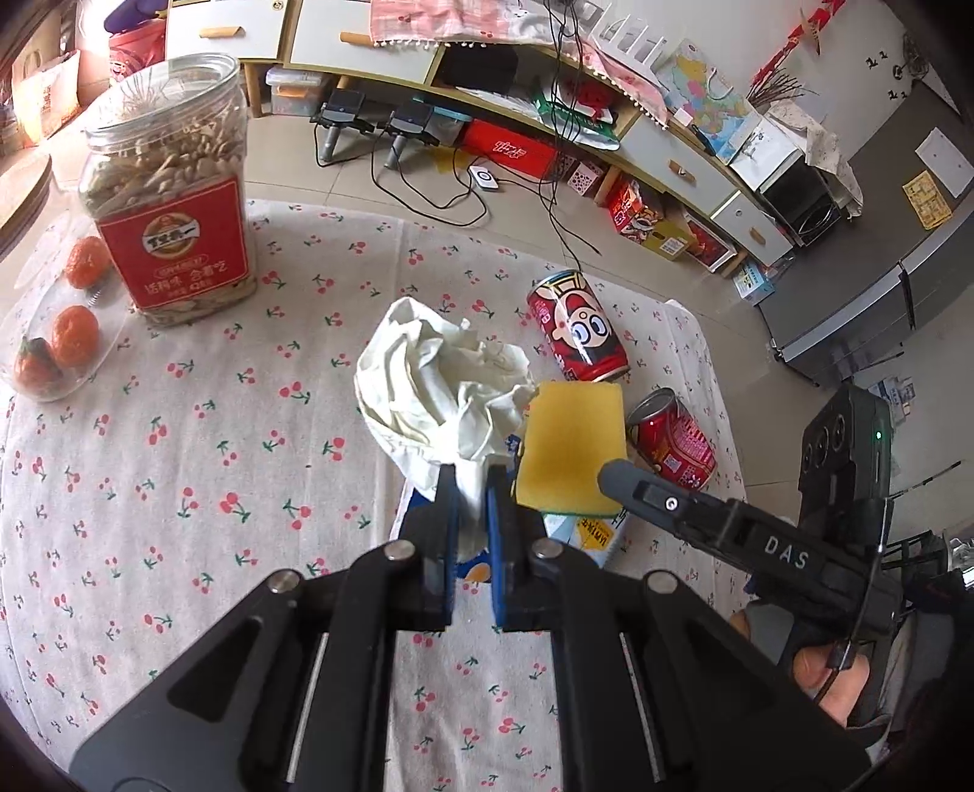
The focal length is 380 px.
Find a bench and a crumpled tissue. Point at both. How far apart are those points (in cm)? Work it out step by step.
Bench: pixel (182, 486), depth ≈ 15.3 cm
Crumpled tissue: pixel (434, 391), depth ≈ 12.2 cm
Gap in the image plane ≈ 15.4 cm
Depth gap = 15.3 − 12.2 = 3.1 cm
Distance = √(gap in the image plane² + depth gap²) = √(15.4² + 3.1²) = 15.7 cm
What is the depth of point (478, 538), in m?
0.11
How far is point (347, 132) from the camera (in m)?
0.82
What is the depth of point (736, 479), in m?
0.34
